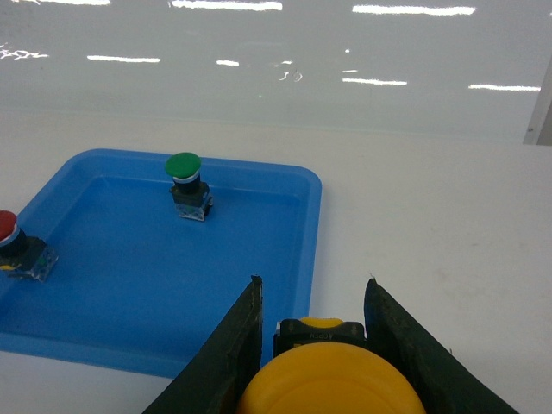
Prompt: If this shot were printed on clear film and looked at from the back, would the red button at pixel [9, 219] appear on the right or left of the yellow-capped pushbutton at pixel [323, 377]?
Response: Right.

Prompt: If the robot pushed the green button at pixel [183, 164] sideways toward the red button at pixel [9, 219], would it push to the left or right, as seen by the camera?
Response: Left.

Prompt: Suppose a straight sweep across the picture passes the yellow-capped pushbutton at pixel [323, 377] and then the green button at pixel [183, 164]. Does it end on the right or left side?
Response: Left.

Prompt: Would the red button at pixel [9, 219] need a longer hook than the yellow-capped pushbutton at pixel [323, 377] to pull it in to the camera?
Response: Yes.

